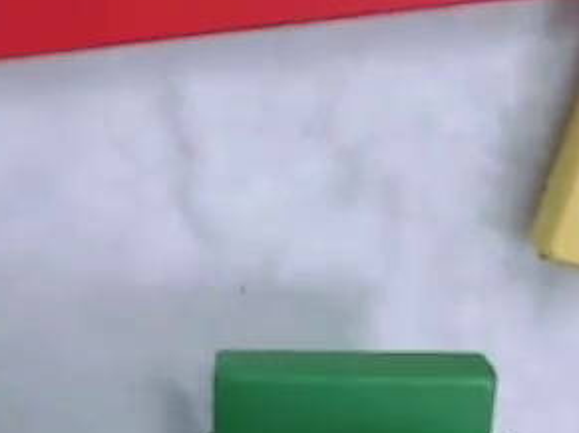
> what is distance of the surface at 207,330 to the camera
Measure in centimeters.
Roughly 13.2 centimeters.
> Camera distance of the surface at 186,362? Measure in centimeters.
13.4 centimeters, roughly.
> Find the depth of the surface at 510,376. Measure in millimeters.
It's roughly 134 millimeters from the lens.
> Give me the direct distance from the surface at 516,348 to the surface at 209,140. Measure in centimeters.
That's roughly 5.5 centimeters.
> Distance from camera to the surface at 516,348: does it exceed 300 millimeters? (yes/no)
no
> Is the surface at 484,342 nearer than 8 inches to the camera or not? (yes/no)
yes
